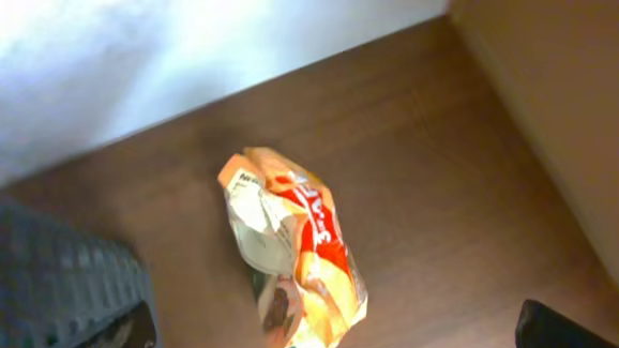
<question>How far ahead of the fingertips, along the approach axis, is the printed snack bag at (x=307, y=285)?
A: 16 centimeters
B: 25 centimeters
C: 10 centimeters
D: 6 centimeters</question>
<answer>A</answer>
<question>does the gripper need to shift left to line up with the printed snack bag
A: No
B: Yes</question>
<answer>B</answer>
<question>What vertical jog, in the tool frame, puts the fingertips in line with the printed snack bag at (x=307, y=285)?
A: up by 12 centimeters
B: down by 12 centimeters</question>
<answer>B</answer>
